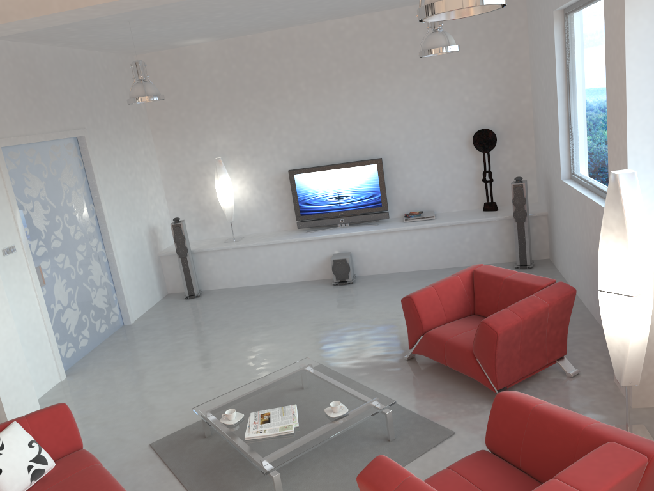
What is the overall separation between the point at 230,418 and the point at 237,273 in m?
4.33

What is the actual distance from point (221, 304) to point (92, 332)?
1.66 meters

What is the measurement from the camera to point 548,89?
21.6 ft

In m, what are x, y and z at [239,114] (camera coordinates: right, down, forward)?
(-1.28, -1.92, 8.30)

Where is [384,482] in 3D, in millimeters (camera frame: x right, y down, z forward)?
(272, 1113, 2664)

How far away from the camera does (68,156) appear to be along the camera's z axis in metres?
6.69

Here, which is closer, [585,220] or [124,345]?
[585,220]

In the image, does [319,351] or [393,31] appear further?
[393,31]

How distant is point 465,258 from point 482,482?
4993 mm

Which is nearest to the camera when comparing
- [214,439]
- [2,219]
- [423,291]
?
[214,439]

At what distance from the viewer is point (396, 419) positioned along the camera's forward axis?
435 centimetres

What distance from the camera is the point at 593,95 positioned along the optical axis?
533 centimetres

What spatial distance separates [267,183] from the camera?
851 centimetres

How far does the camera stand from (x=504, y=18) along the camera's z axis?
24.3 feet

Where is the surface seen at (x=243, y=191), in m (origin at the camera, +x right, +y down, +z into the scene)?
(-1.27, -0.82, 8.60)

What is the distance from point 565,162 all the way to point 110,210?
219 inches

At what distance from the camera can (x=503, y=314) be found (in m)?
4.29

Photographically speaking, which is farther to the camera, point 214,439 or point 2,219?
point 2,219

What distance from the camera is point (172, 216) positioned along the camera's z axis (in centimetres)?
889

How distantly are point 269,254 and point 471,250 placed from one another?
2836 millimetres

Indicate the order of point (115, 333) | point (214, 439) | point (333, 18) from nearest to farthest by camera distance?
point (214, 439) → point (115, 333) → point (333, 18)

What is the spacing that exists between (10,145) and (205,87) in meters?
3.26

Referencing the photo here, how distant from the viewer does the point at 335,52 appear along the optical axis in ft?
25.8
